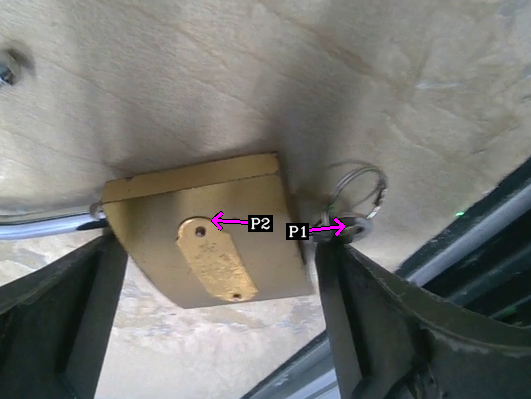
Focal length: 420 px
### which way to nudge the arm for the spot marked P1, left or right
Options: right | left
right

